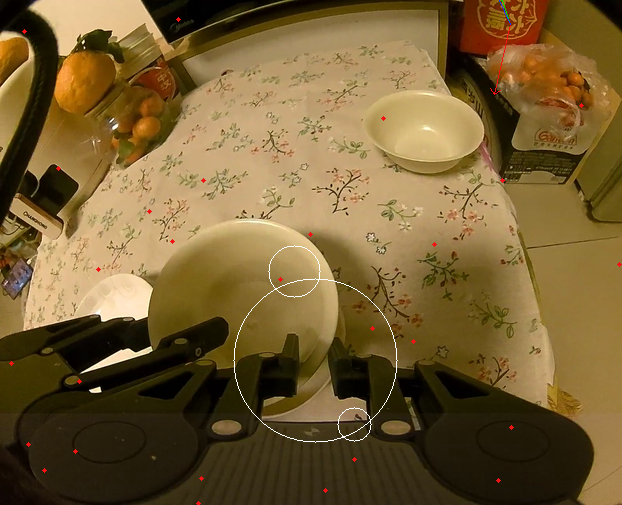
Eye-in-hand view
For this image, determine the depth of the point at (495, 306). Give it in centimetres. 20.4 cm.
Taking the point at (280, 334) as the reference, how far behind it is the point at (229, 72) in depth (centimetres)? 25.4 cm.
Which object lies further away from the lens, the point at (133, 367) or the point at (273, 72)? The point at (273, 72).
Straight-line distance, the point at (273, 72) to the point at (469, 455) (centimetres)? 51.4 cm.
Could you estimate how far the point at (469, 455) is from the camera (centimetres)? 4.3 cm.
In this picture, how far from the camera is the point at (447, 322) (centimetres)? 21.1 cm.
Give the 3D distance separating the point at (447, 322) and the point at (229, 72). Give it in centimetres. 55.1 cm.
